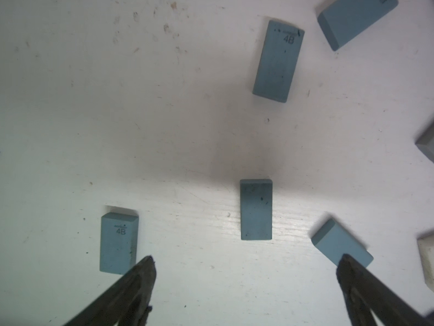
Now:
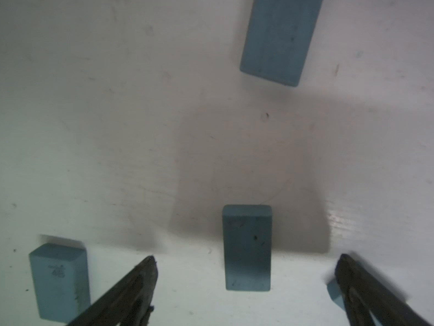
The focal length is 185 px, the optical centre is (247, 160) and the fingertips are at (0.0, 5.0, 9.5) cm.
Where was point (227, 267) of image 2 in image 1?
[242, 222]
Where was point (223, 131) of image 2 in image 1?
[240, 129]
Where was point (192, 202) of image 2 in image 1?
[219, 177]
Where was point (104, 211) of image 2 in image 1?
[156, 186]
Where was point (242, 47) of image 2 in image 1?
[253, 80]
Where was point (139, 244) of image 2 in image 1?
[178, 211]
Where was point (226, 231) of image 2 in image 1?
[242, 195]
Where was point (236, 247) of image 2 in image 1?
[248, 206]
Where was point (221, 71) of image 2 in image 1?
[240, 93]
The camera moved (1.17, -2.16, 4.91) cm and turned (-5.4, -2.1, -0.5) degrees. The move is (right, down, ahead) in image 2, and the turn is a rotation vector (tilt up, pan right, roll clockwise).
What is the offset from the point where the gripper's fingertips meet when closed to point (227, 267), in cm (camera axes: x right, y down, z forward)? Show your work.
Same point in image 1: (242, 222)
Lens distortion: small
Corrected for the turn = (242, 222) rotated by (5.4, 2.1, 0.5) degrees = (248, 203)
Parallax in y = 203 - 267 = -64 px
Pixels from centre = 203 - 160 = 43 px
Depth = (focal length * move down - pixels from centre * move ahead) / parallax = (185 * (-2.16) - 43 * 4.91) / (-64) = (-399.6 - 211.13) / (-64) = -610.73 / (-64) = 9.5 cm
Right of the camera ≈ -1.1 cm
Down from the camera ≈ 5.2 cm
Offset = (right, down, depth) - fingertips = (-1.1, 5.2, 9.5) - (0.0, 5.0, 9.5) = (-1.1, 0.2, 0.0) cm
Would closing now pinch that exact spot? yes
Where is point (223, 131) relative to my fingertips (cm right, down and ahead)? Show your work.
Same point in image 1: (240, 129)
Lens distortion: small
Corrected for the turn = (240, 129) rotated by (5.4, 2.1, 0.5) degrees = (247, 111)
Parallax in x = 247 - 223 = 24 px
Pixels from centre = 247 - 247 = 0 px
Depth = (focal length * move right - pixels from centre * move ahead) / parallax = (185 * 1.17 - 0 * 4.91) / 24 = (216.45 - 0) / 24 = 216.45 / 24 = 9.0 cm
Right of the camera = (x - centre x) * depth / focal length = (223 - 247) * 9.0 / 185 = -1.2 cm
Down from the camera = (y - centre y) * depth / focal length = (131 - 160) * 9.0 / 185 = -1.4 cm
Offset = (right, down, depth) - fingertips = (-1.2, -1.4, 9.0) - (0.0, 5.0, 9.5) = (-1.2, -6.4, -0.5) cm
Would closing now pinch that exact spot? no
